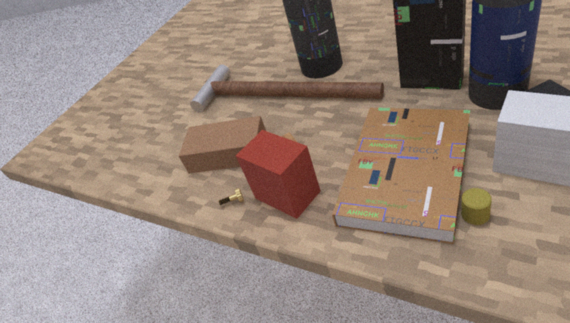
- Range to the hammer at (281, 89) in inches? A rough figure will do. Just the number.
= 29
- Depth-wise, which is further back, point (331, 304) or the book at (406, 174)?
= point (331, 304)
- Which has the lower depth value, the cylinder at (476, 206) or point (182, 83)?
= cylinder at (476, 206)
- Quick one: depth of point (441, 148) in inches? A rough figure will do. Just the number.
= 21
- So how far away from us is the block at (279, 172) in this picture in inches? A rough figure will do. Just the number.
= 20
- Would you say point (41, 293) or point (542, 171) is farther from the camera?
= point (41, 293)
